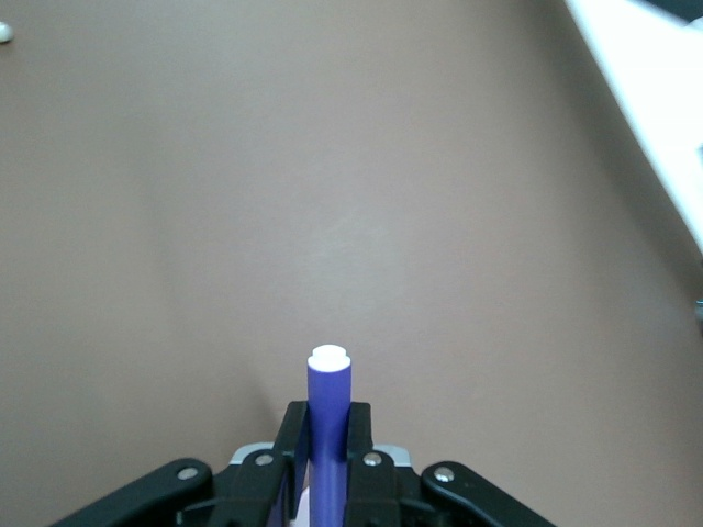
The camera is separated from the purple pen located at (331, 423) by six inches.
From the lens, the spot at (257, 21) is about seventeen inches away.
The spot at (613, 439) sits sixteen inches from the camera.
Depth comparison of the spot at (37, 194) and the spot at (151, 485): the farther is the spot at (37, 194).
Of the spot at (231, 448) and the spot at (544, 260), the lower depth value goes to the spot at (231, 448).
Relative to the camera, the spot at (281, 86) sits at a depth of seventeen inches.
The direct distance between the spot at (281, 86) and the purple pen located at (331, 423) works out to fourteen inches.
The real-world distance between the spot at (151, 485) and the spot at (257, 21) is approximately eighteen inches.
